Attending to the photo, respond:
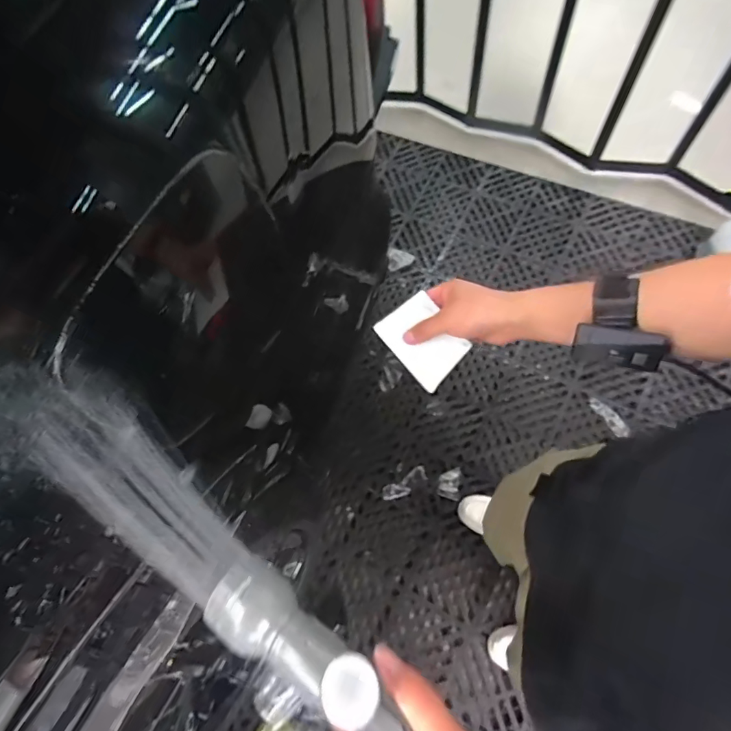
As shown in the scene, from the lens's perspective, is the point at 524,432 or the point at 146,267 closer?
the point at 146,267

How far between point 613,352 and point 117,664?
0.578m

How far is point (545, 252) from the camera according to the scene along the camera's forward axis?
1.758 m

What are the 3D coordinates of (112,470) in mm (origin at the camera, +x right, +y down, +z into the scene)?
(-202, 84, 357)

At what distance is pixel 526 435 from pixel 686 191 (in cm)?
123.6

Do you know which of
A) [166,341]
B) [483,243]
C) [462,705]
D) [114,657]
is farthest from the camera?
[483,243]

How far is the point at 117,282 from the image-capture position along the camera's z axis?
4.222 ft

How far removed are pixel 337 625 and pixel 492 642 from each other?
1.422ft

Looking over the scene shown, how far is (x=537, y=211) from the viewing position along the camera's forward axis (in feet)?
6.084

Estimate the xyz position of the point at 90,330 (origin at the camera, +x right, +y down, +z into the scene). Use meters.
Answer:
(-0.763, -0.098, 1.245)

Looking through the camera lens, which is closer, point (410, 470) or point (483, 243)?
point (410, 470)

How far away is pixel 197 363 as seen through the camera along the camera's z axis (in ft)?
4.660

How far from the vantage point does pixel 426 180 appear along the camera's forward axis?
2.077 metres

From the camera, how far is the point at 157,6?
1833 mm

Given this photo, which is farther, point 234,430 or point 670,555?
point 234,430

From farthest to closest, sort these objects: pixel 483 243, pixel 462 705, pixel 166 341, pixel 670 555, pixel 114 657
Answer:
pixel 483 243
pixel 166 341
pixel 462 705
pixel 114 657
pixel 670 555

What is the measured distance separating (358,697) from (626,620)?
21.6 centimetres

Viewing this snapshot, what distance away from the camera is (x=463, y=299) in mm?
483

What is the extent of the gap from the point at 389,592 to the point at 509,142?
2.003 meters

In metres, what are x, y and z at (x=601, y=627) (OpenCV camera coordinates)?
(0.183, 0.203, 0.349)

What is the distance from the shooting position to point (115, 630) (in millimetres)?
460

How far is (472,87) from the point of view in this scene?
84.13 inches

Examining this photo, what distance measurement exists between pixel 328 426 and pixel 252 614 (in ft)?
4.065
